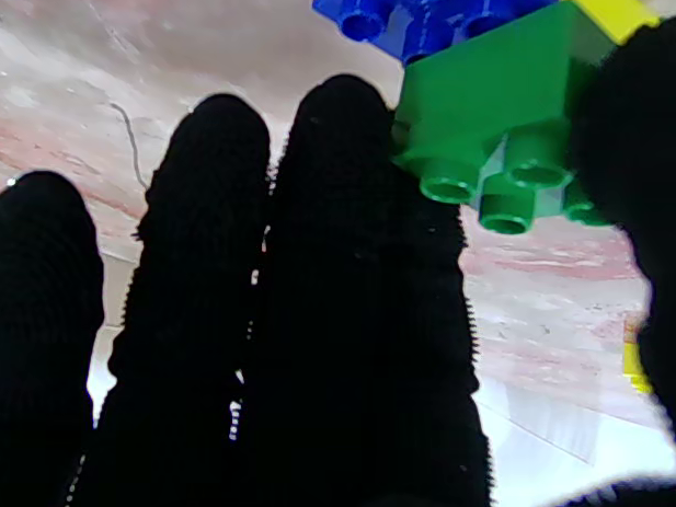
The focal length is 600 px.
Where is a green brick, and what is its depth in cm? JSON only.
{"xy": [489, 98], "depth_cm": 9.5}
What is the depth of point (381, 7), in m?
0.108
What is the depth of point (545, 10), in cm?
9.4
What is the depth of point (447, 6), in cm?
10.3
